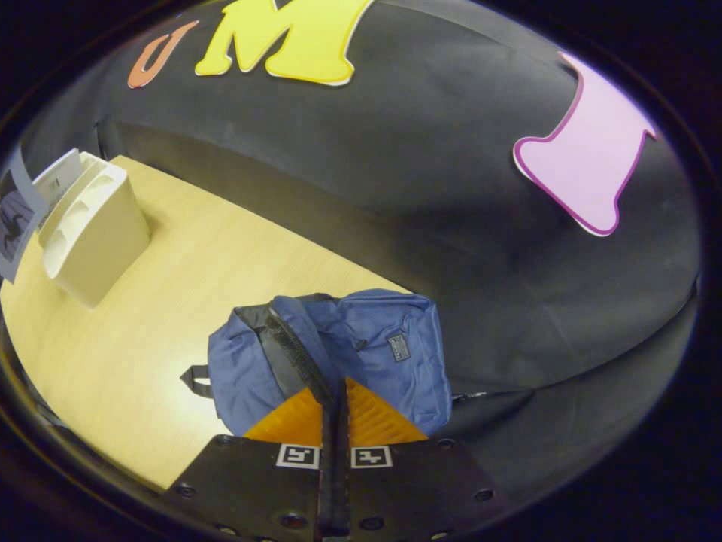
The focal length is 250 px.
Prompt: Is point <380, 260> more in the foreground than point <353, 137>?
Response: No

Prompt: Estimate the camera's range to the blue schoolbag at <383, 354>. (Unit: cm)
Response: ~37.0 cm

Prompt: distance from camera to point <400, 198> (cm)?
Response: ~33.7 cm

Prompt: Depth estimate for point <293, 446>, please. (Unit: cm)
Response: ~6.4 cm

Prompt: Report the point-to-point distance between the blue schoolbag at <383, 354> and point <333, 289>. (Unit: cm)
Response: ~17.8 cm

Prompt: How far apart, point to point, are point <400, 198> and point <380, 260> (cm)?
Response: ~16.8 cm

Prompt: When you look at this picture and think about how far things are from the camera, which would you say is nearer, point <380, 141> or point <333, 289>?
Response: Point <380, 141>

